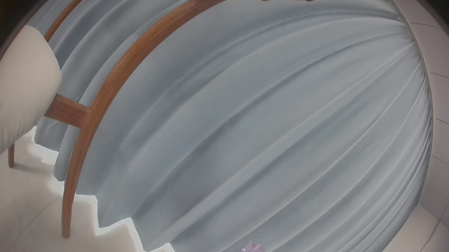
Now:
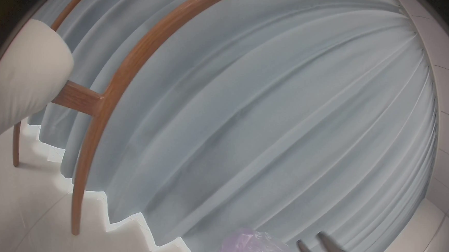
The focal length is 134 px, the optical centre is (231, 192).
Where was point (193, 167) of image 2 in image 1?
[181, 175]
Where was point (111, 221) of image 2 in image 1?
[101, 225]
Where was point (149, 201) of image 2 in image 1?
[139, 206]
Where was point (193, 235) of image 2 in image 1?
[181, 241]
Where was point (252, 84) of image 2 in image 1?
[241, 94]
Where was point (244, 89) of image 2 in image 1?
[233, 99]
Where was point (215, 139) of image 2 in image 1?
[203, 148]
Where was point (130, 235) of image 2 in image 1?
[118, 240]
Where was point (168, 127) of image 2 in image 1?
[156, 136]
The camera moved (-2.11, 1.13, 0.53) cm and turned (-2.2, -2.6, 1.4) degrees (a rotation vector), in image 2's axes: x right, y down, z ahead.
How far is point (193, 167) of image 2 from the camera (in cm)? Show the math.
Same point in image 1: (181, 175)
Lens distortion: small
With the camera's turn undone = (181, 175) rotated by (2.2, 2.6, -1.4) degrees = (187, 171)
Disparity in x = 187 - 193 = -6 px, too small to triangulate
Depth: about 37.6 cm
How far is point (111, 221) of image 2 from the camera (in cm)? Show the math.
Same point in image 1: (101, 225)
Lens distortion: too large to triangulate
Depth: about 35.6 cm
